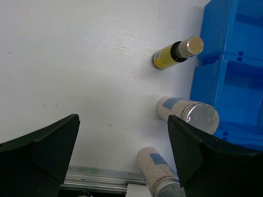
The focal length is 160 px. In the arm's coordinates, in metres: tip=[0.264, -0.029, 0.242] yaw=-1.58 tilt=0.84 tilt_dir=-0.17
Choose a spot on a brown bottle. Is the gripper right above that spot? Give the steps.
Brown bottle: at (177, 54)
Spot straight below the gripper: (109, 101)
Offset right in the picture ≈ 0.109 m
Offset up in the picture ≈ 0.089 m
Picture right, in the arm's axes = (cos(yaw), sin(yaw)) = (cos(-1.58), sin(-1.58)) = (-0.009, -1.000)
Picture up, in the arm's axes = (-sin(yaw), cos(yaw)) = (1.000, -0.009)
Move = offset right × picture right + offset up × picture up = 0.109 × (-0.009, -1.000) + 0.089 × (1.000, -0.009) = (0.088, -0.110) m
New position = tip + move = (0.264, -0.029) + (0.088, -0.110) = (0.352, -0.139) m
Length of the move = √(0.088² + (-0.110)²) = 0.141 m
Lined up (within 0.02 m)? 0.141 ≥ 0.02, so no
